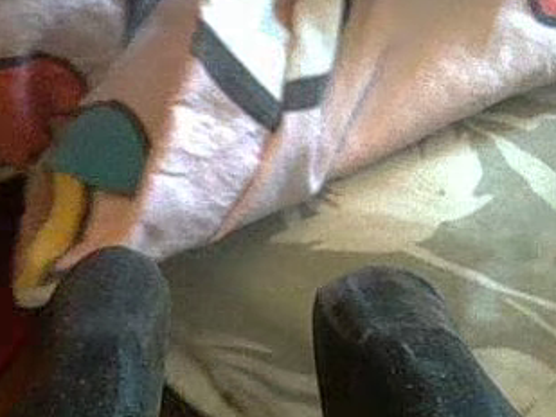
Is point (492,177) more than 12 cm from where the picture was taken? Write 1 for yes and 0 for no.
1
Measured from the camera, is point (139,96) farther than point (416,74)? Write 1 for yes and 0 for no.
0
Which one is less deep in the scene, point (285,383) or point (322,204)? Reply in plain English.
Should be point (322,204).
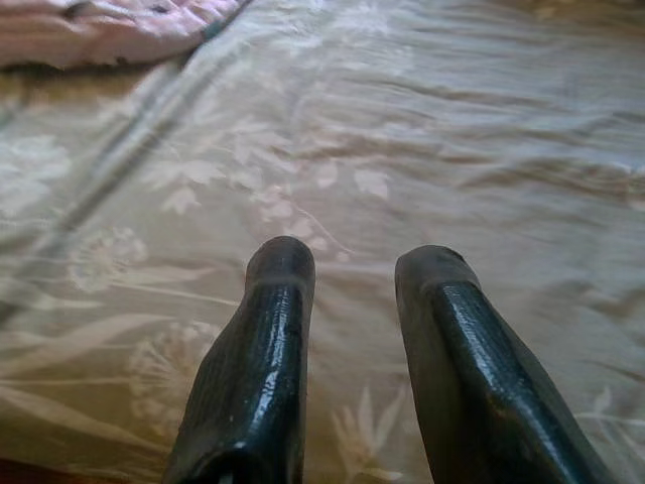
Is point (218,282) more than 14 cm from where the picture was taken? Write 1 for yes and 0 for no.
1
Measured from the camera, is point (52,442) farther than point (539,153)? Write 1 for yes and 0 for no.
0
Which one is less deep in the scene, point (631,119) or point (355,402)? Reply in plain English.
Should be point (355,402).
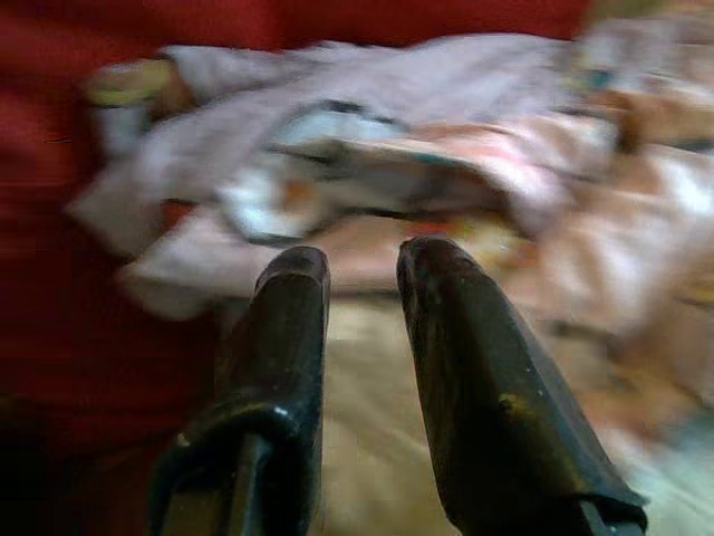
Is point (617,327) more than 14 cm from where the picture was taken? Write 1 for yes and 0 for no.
1
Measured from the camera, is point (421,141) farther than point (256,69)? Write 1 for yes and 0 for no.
0
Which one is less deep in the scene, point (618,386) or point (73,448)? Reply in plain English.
Should be point (618,386).
